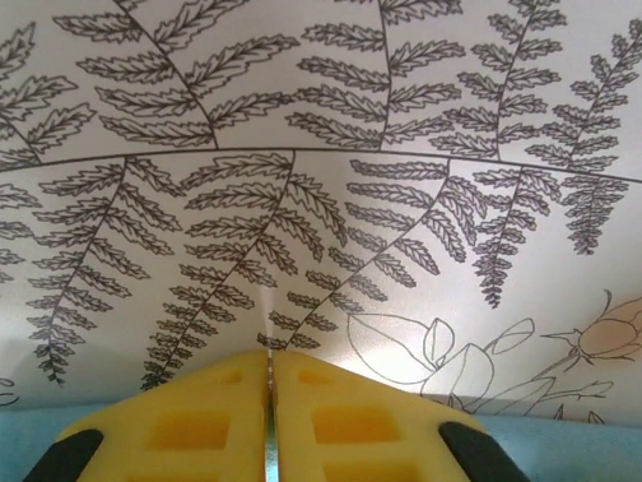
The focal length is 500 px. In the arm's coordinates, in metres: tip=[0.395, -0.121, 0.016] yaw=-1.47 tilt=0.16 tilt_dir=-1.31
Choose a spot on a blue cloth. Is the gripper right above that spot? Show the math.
Blue cloth: pixel (570, 458)
Going straight down, the gripper lands at: (271, 372)
Offset right in the image ≈ 0.066 m
Offset up in the image ≈ -0.032 m
Image right, in the arm's axes = (cos(yaw), sin(yaw)) = (cos(-1.47), sin(-1.47)) = (0.101, -0.995)
Image up, in the arm's axes = (-sin(yaw), cos(yaw)) = (0.995, 0.101)
Move = offset right × image right + offset up × image up = 0.066 × (0.101, -0.995) + (-0.032) × (0.995, 0.101) = (-0.025, -0.069) m
New position = tip + move = (0.395, -0.121) + (-0.025, -0.069) = (0.370, -0.190) m
Distance to move = √((-0.025)² + (-0.069)²) = 0.073 m
Lined up (within 0.02 m)? 0.073 ≥ 0.02, so no
